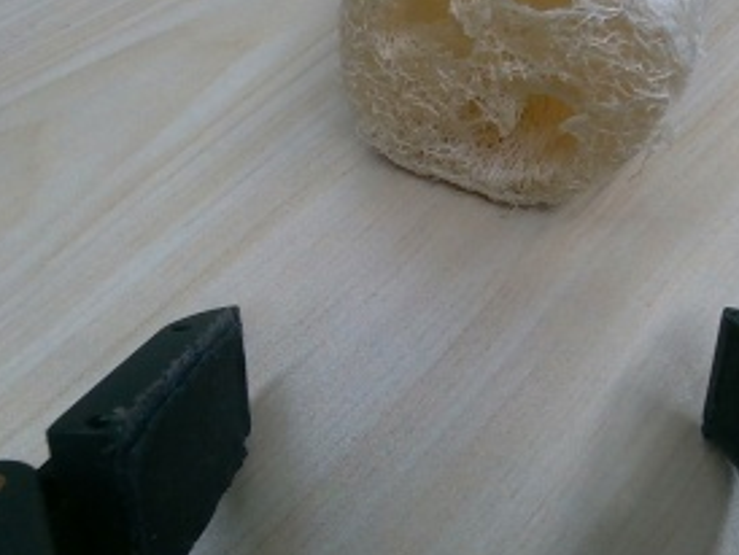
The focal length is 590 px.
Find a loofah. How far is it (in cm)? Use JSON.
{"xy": [524, 84], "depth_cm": 9.8}
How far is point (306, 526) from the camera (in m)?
0.097
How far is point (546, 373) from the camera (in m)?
0.110
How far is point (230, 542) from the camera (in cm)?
9.6
